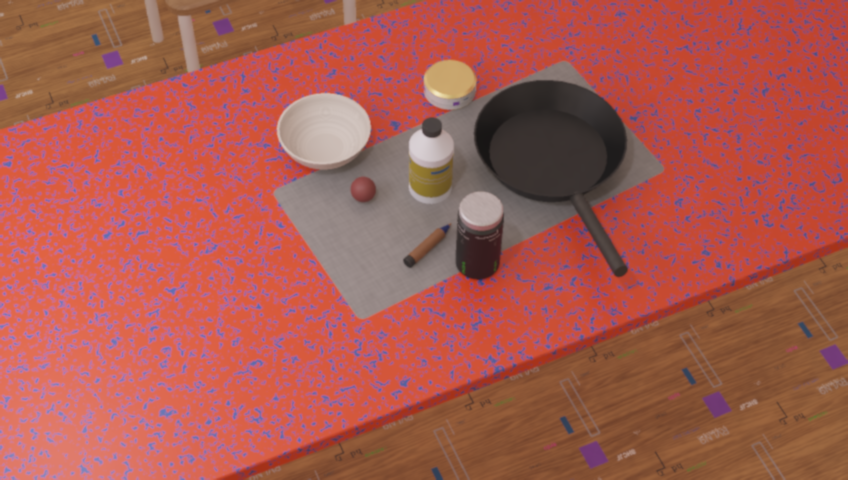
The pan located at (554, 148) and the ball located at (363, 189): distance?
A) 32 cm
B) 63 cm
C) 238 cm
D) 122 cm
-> A
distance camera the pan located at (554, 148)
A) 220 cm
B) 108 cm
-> A
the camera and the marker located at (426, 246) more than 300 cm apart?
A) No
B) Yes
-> A
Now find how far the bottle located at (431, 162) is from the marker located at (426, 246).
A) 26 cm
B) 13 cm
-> B
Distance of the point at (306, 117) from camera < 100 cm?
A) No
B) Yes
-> A
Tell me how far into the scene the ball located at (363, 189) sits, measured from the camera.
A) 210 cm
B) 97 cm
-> A
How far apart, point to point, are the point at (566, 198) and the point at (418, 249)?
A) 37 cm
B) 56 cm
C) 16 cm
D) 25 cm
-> D
